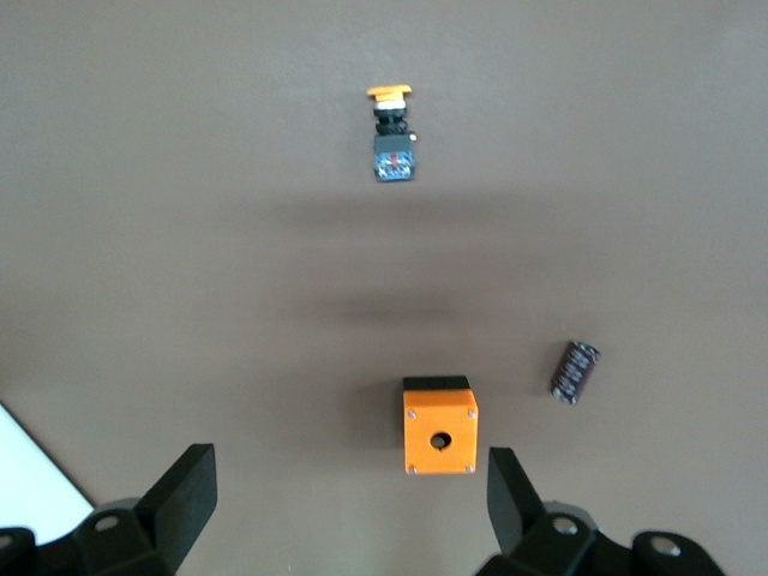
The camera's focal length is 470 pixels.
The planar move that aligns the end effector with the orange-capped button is 2 centimetres to the right and 17 centimetres up.
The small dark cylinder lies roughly 38 centimetres from the fingertips.
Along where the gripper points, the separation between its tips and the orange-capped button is 26 centimetres.
